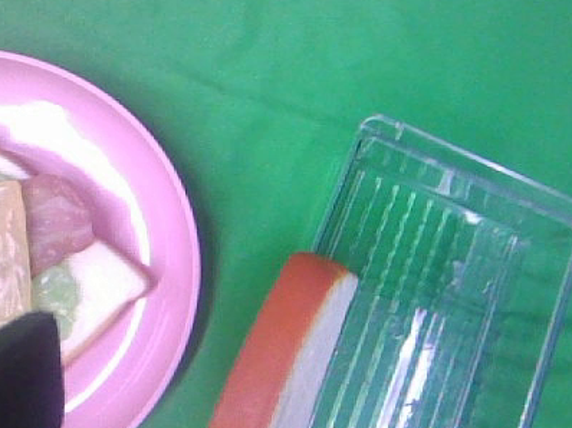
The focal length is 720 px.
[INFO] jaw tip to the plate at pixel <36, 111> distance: 0.290 m
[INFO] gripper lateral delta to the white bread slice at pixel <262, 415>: 0.024 m left
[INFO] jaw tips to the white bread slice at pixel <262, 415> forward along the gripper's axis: 0.105 m
